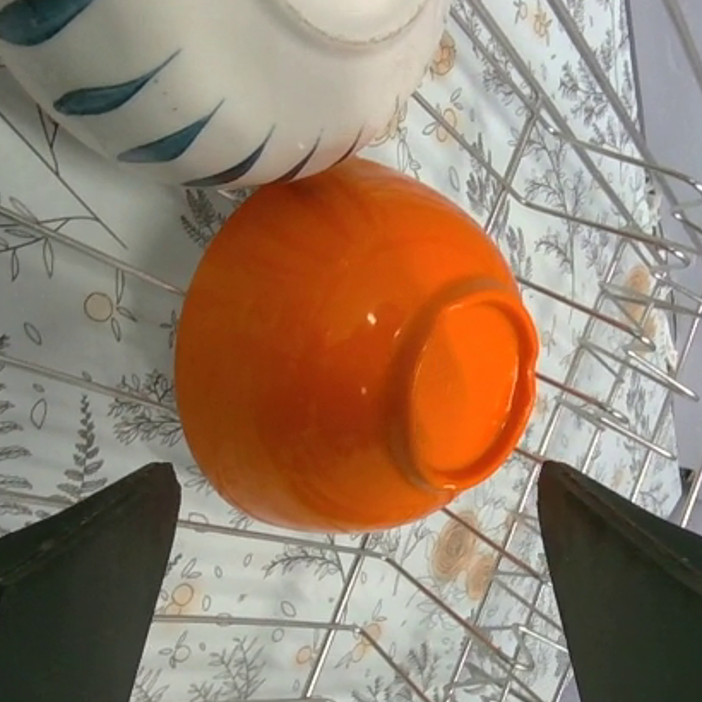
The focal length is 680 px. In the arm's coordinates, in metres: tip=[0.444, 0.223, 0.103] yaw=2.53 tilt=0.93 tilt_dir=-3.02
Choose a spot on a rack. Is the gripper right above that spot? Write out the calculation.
Rack: at (329, 656)
Going straight down, the gripper lands at: (323, 461)
Offset right in the image ≈ 0.070 m
Offset up in the image ≈ -0.142 m
Image right, in the arm's axes = (cos(yaw), sin(yaw)) = (cos(2.53), sin(2.53)) = (-0.819, 0.574)
Image up, in the arm's axes = (-sin(yaw), cos(yaw)) = (-0.574, -0.819)
Move = offset right × image right + offset up × image up = 0.070 × (-0.819, 0.574) + (-0.142) × (-0.574, -0.819) = (0.024, 0.156) m
Target = tip + move = (0.444, 0.223) + (0.024, 0.156) = (0.468, 0.379) m
Distance to move = √(0.024² + 0.156²) = 0.158 m
Lined up (within 0.02 m)? 0.158 ≥ 0.02, so no
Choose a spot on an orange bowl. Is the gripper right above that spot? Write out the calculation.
Orange bowl: at (353, 374)
Going straight down, the gripper lands at: (323, 461)
Offset right in the image ≈ 0.006 m
Offset up in the image ≈ 0.021 m
Image right, in the arm's axes = (cos(yaw), sin(yaw)) = (cos(2.53), sin(2.53)) = (-0.819, 0.574)
Image up, in the arm's axes = (-sin(yaw), cos(yaw)) = (-0.574, -0.819)
Move = offset right × image right + offset up × image up = 0.006 × (-0.819, 0.574) + 0.021 × (-0.574, -0.819) = (-0.017, -0.014) m
Target = tip + move = (0.444, 0.223) + (-0.017, -0.014) = (0.427, 0.209) m
Distance to move = √((-0.017)² + (-0.014)²) = 0.022 m
Lined up (within 0.02 m)? 0.022 ≥ 0.02, so no
